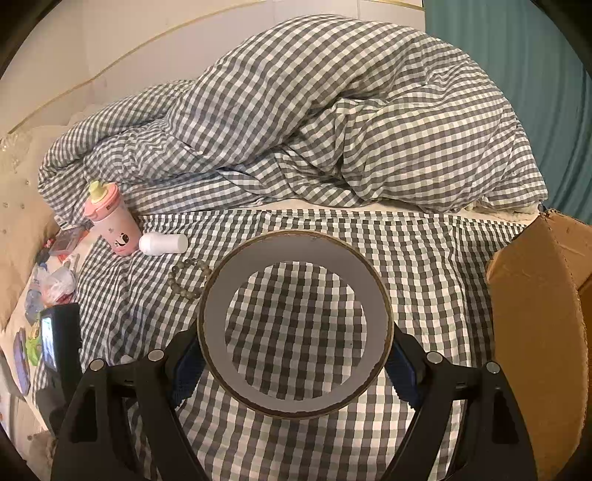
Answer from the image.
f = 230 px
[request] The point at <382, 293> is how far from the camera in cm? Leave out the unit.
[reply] 9.7
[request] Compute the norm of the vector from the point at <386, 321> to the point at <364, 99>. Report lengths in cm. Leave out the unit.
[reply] 31.0
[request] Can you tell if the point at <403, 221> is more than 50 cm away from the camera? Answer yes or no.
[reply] No.
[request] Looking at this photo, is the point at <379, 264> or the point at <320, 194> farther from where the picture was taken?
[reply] point at <320, 194>
